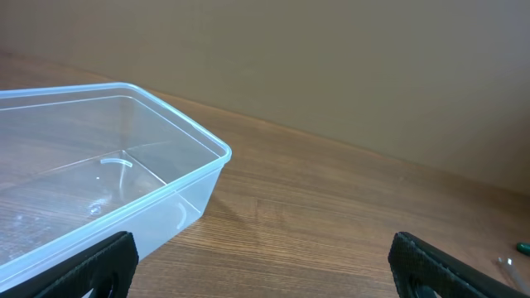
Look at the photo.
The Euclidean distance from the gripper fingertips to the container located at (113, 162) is 0.325 m.
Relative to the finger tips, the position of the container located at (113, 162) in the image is higher.
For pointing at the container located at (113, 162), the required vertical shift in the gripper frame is down.
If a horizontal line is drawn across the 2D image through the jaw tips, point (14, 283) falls below it.
